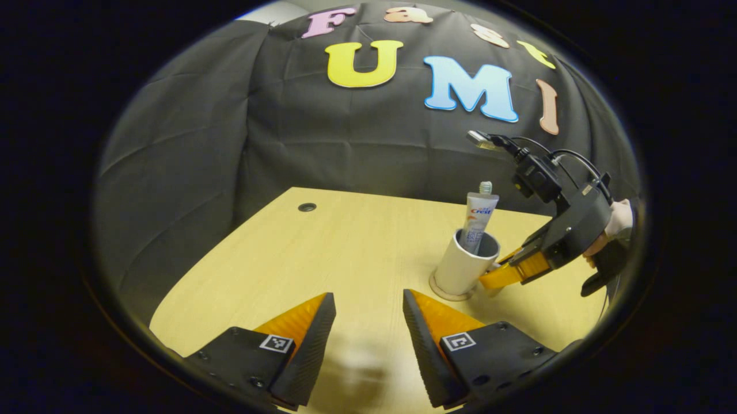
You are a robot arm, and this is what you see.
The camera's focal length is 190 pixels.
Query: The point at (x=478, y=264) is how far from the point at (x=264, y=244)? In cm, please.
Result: 43.9 cm
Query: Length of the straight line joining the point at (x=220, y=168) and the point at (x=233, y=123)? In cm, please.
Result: 25.0 cm
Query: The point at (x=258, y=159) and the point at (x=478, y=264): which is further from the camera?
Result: the point at (x=258, y=159)
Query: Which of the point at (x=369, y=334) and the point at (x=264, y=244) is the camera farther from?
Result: the point at (x=264, y=244)
